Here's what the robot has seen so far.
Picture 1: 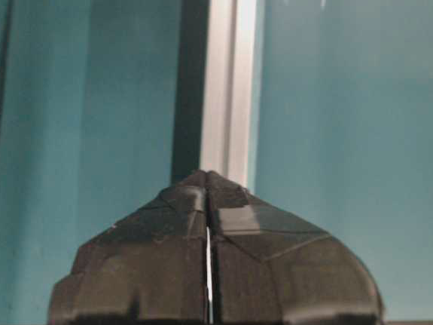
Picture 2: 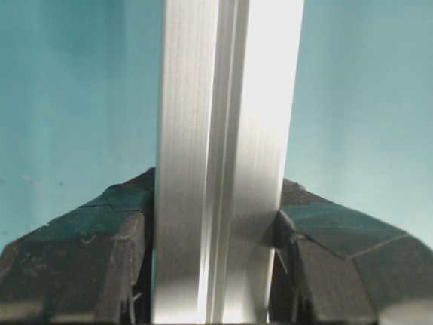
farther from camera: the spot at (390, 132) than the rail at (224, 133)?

yes

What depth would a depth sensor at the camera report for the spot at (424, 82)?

32.6 centimeters

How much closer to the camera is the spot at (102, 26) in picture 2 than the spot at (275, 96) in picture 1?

6.0 centimeters

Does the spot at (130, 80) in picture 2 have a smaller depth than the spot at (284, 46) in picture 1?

yes

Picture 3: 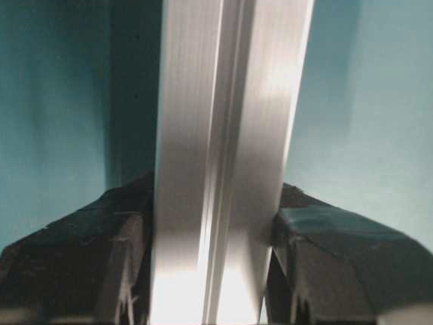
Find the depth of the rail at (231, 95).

10.8 centimeters

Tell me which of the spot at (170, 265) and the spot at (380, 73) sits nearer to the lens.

the spot at (170, 265)

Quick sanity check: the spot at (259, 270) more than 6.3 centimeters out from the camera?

yes

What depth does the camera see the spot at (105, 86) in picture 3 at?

15.7 centimeters

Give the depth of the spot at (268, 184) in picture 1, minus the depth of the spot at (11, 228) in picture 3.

18.1 centimeters

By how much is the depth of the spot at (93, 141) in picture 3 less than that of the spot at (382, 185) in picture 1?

20.2 centimeters

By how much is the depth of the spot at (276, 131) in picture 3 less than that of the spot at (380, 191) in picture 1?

25.7 centimeters

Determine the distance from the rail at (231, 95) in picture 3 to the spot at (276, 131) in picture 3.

1.3 centimeters

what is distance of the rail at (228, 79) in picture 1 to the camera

32.1 centimeters

